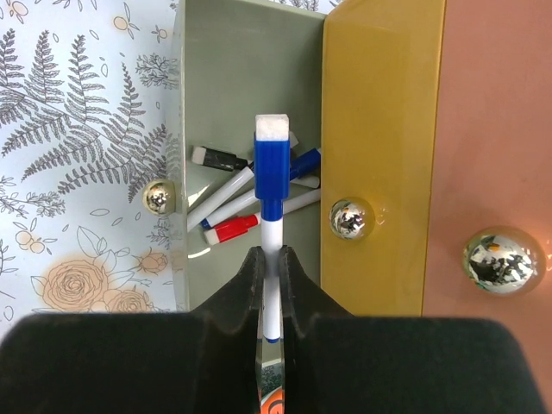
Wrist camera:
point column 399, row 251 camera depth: 15 cm
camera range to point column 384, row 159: 16 cm
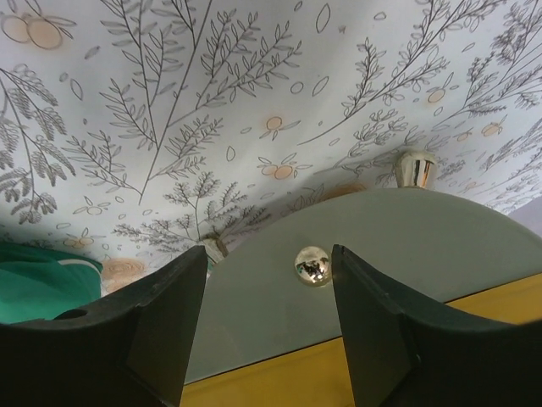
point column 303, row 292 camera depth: 18 cm
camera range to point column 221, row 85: 14 cm
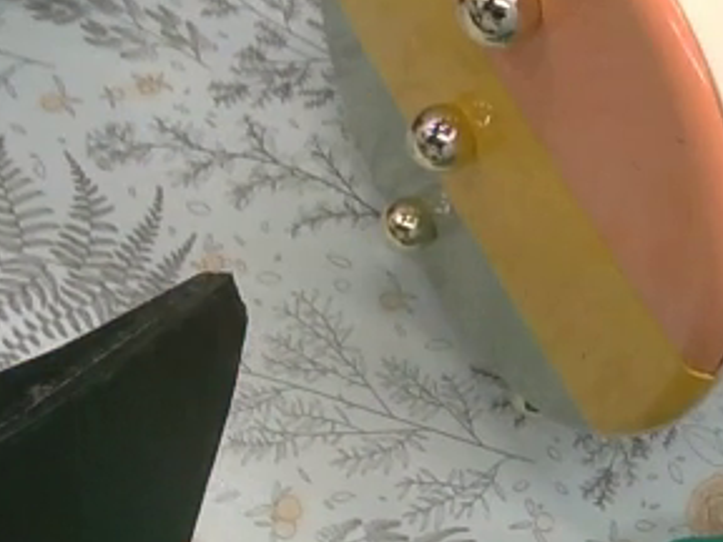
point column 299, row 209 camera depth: 46 cm
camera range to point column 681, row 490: 43 cm
